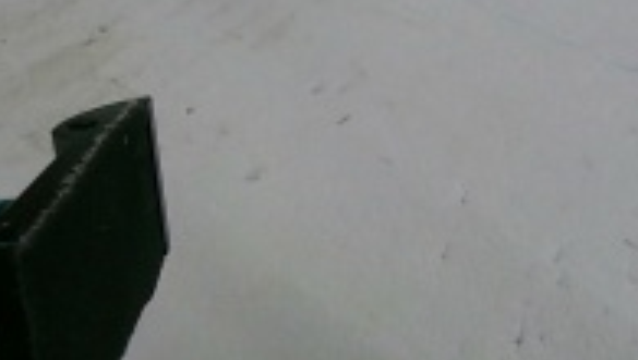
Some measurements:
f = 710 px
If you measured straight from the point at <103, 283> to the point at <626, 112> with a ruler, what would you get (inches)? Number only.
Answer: 6.6
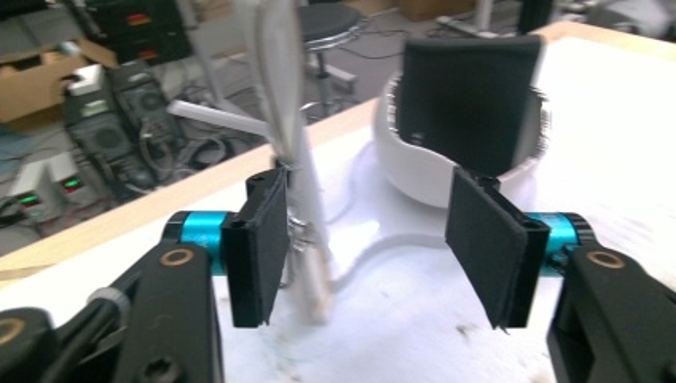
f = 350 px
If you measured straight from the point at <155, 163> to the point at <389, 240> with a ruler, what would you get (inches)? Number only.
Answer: 55.6
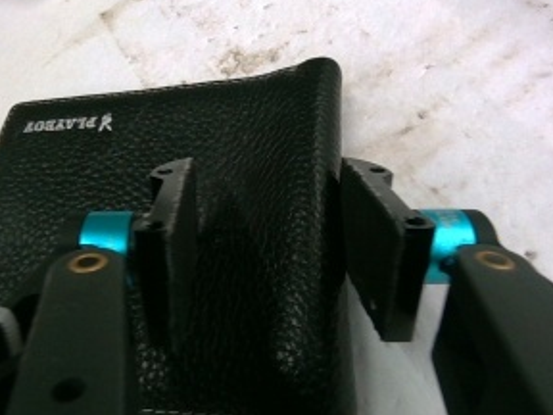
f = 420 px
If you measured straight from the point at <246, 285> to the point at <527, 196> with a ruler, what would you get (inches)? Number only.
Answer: 2.9
